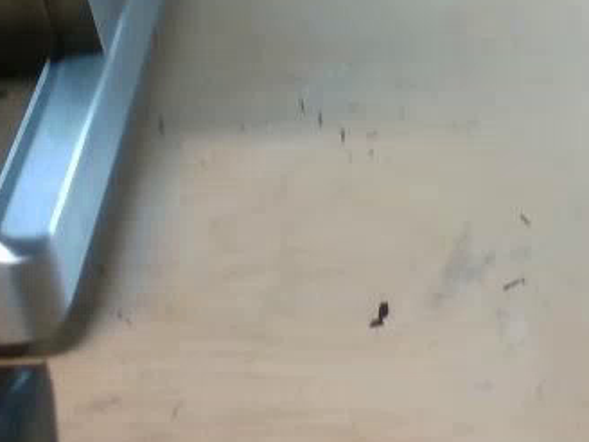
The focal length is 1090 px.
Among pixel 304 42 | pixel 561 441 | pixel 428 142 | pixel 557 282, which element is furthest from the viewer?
pixel 304 42

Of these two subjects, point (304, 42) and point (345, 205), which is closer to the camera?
point (345, 205)

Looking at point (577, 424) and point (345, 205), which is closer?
point (577, 424)

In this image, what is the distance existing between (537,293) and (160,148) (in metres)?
0.193

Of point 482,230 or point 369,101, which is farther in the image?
point 369,101

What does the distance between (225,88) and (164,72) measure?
0.037 meters

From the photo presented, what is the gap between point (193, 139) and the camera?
1.723 ft

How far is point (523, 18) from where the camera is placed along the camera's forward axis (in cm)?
56.5

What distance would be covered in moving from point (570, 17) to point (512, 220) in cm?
15.3

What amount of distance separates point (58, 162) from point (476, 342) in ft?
0.586

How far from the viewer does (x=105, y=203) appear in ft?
1.637

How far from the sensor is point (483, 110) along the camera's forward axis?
51.8 cm

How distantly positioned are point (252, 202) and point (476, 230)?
0.330 ft

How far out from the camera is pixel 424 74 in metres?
0.542

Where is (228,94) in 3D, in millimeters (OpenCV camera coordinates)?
(-33, -63, 546)

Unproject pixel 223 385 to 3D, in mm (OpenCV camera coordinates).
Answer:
(-27, 62, 421)

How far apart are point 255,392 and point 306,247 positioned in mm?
76

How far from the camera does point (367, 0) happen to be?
0.592 m

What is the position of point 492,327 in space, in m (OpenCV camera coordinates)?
(0.077, 0.042, 0.425)

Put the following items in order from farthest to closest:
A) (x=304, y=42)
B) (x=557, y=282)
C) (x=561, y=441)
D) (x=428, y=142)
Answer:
1. (x=304, y=42)
2. (x=428, y=142)
3. (x=557, y=282)
4. (x=561, y=441)

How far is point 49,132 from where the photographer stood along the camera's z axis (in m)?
0.454

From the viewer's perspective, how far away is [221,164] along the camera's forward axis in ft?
1.675

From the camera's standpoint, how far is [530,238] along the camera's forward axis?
0.456 meters
